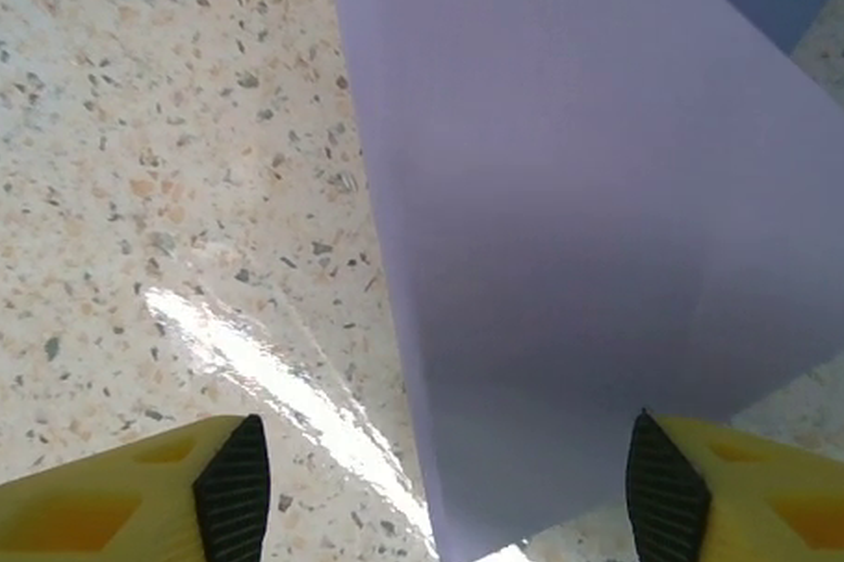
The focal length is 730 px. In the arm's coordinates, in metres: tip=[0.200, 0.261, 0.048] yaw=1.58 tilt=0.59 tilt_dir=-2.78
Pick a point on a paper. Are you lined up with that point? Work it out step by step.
Paper: at (633, 214)
Going straight down, the gripper lands at: (499, 391)
Gap right in the picture ≈ 0.024 m
Gap up in the picture ≈ 0.032 m
Picture right, in the arm's axes = (cos(yaw), sin(yaw)) = (cos(1.58), sin(1.58)) = (-0.009, 1.000)
Picture up, in the arm's axes = (-sin(yaw), cos(yaw)) = (-1.000, -0.009)
Move = gap right · picture right + gap up · picture up = 0.024 · (-0.009, 1.000) + 0.032 · (-1.000, -0.009) = (-0.032, 0.024) m
New position = tip + move = (0.200, 0.261) + (-0.032, 0.024) = (0.168, 0.285) m
Length of the move = √((-0.032)² + 0.024²) = 0.040 m
Lined up (within 0.02 m)? 0.040 ≥ 0.02, so no
